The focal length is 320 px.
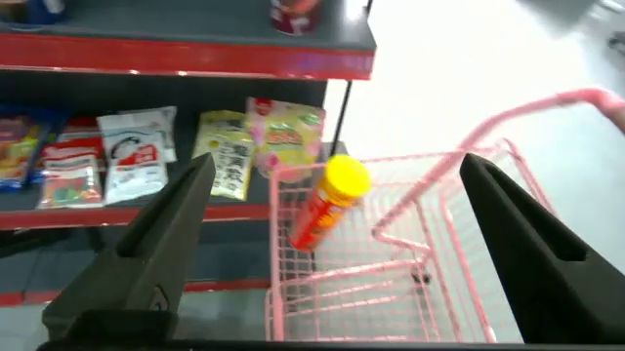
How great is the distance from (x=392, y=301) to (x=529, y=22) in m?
2.906

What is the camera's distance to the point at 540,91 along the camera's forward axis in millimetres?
2195

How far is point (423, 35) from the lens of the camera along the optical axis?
2.369m

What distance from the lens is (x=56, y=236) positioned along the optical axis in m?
1.020

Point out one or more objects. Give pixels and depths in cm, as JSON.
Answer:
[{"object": "red can", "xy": [322, 211], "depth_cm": 48.4}, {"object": "lid", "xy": [348, 179], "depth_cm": 44.5}]

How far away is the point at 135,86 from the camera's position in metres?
0.793

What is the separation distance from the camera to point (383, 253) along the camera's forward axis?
1241 millimetres

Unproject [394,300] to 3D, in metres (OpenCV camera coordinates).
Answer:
(0.288, 0.442, 1.150)

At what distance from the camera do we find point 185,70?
412 mm

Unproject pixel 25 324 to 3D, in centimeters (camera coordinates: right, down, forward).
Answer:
(-84.5, 43.5, 95.7)

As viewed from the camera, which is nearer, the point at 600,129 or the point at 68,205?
the point at 68,205

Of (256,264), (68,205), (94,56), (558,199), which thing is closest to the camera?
(94,56)

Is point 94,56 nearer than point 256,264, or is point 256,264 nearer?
point 94,56

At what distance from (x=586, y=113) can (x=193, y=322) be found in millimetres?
2503

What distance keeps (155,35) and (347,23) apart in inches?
10.00

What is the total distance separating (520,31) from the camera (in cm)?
266.1

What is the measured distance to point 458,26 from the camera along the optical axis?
253.8 centimetres

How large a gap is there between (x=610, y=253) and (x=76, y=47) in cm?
206.9
